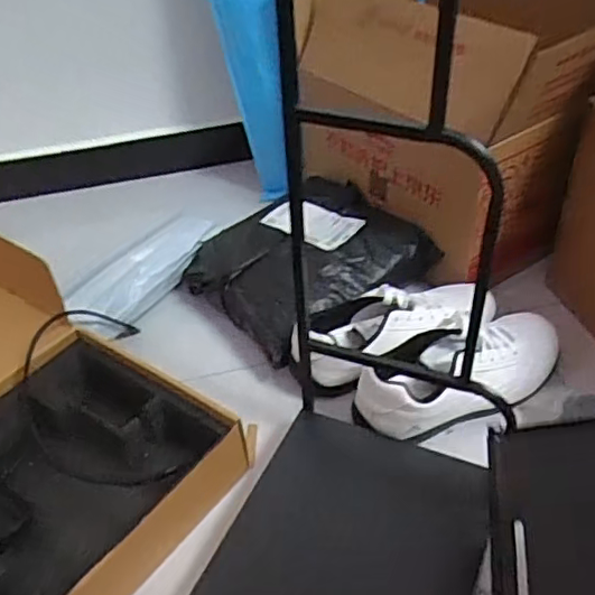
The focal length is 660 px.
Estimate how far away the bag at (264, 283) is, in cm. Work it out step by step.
Edge pixels: (182, 286), (440, 253)
Physical span ≈ 34.2 cm
Span in pixels = sqrt((440 - 182)^2 + (286 - 253)^2) = 260 px
Distance = focal length * physical span / span in pixels = 660 * 34.2 / 260 = 86.8 cm
